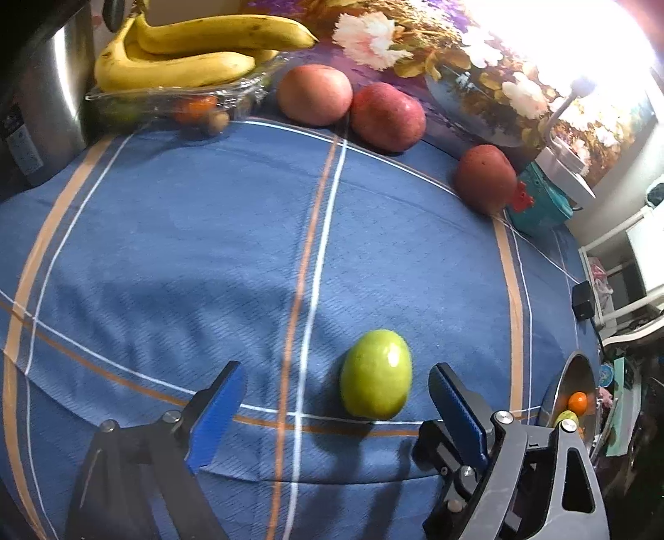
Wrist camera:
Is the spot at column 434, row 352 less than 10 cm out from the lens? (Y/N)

N

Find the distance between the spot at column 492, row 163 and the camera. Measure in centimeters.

20.2 cm

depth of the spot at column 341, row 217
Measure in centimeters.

18.2 cm

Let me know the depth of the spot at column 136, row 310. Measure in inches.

4.5 in

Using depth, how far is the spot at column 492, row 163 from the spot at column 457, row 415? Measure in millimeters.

245 mm

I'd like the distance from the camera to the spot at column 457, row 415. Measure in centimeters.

8.1 cm

